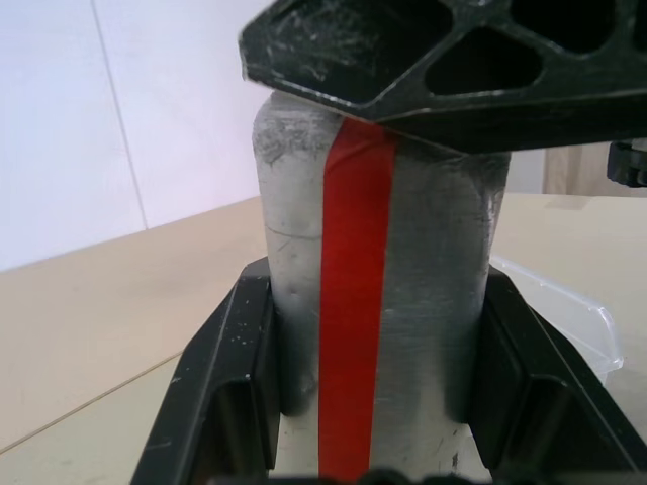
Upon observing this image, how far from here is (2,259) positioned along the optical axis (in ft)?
1.797

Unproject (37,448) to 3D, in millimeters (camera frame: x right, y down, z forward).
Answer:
(-163, 116, 223)

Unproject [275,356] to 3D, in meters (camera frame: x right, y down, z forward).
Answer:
(-0.009, 0.020, 0.073)

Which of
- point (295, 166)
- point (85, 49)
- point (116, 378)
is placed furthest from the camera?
point (85, 49)

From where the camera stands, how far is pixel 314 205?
6.0 centimetres

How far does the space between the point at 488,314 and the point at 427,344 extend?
0.014 metres

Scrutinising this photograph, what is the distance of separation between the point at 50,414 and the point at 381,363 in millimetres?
273

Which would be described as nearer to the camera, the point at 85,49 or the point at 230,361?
the point at 230,361

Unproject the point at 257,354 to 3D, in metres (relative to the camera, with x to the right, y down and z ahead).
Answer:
(-0.010, 0.017, 0.061)

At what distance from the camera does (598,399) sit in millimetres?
58

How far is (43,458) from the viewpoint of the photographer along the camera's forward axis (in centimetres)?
21.6

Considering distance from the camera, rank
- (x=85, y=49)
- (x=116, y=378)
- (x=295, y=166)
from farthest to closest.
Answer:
1. (x=85, y=49)
2. (x=116, y=378)
3. (x=295, y=166)

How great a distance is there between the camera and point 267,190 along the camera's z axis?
0.065 metres

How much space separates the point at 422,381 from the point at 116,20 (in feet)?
2.445

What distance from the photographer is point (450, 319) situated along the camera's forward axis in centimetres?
6.5

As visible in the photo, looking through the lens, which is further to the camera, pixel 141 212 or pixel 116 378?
pixel 141 212

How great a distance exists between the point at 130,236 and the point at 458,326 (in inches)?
27.49

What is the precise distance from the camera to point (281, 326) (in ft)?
0.238

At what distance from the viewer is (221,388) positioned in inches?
2.28

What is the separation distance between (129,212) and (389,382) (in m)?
0.701

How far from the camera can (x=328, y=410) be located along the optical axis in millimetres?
70

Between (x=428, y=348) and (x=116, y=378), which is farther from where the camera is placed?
(x=116, y=378)

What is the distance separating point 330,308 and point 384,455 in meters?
0.032
